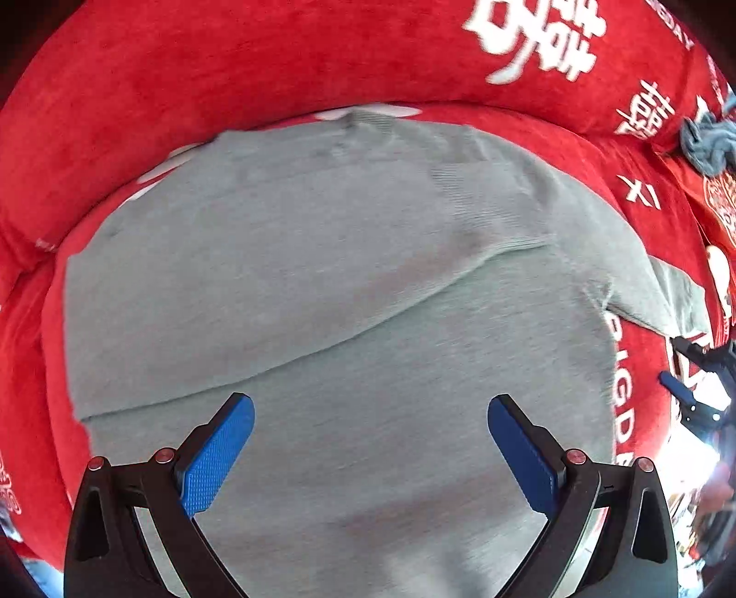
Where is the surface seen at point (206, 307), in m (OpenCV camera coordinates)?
(-0.103, -0.003, 0.159)

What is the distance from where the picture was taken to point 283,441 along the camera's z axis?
0.514ft

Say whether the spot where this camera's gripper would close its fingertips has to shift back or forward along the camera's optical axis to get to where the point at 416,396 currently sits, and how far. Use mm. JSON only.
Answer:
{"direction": "forward", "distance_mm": 38}

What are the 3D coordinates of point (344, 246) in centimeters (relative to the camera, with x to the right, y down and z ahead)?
(-1.6, -4.2, 17.6)

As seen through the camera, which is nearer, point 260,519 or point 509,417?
point 509,417

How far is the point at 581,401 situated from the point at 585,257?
12.4 cm

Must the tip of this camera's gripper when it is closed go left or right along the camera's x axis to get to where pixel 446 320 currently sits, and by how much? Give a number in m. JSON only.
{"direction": "right", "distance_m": 0.049}

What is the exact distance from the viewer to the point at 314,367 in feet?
0.54

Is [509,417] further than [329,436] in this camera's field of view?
No

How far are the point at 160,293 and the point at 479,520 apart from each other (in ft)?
0.90

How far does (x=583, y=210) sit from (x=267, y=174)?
28.7 cm

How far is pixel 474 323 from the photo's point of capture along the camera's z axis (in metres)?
0.18

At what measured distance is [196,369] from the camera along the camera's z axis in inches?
5.88

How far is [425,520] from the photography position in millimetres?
150

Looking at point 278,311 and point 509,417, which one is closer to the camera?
point 509,417

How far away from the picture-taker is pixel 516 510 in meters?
0.15

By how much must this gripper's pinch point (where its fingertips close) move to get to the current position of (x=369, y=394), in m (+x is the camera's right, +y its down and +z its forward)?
(0.000, 0.015, 0.037)

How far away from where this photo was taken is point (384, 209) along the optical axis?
0.19 m

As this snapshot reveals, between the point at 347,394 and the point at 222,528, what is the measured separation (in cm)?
13.6

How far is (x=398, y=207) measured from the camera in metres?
0.19

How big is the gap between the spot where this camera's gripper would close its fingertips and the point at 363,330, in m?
0.04

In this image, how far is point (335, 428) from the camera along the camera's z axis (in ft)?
0.53

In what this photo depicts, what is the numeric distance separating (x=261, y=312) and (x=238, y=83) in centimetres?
17.0

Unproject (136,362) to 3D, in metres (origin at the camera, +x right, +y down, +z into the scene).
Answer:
(-0.159, 0.034, 0.144)

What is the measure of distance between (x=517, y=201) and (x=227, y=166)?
0.24m
